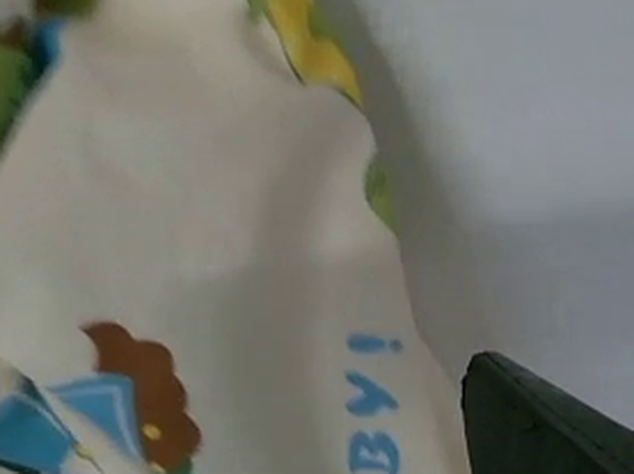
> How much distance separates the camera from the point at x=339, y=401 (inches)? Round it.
Around 8 inches.
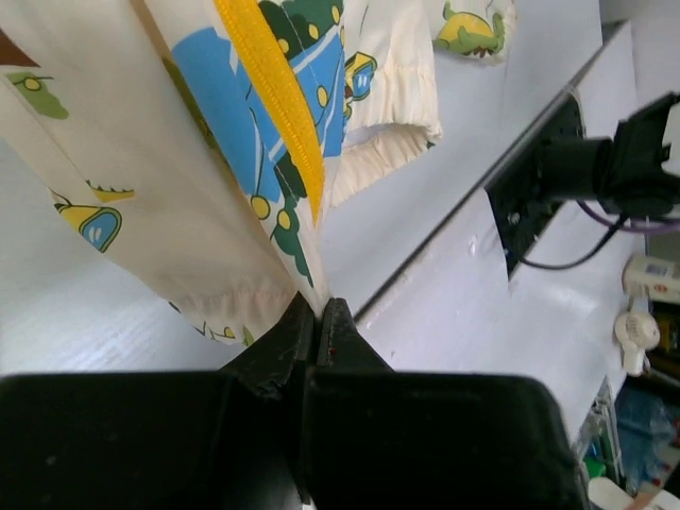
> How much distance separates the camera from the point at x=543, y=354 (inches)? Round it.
Around 21 inches.
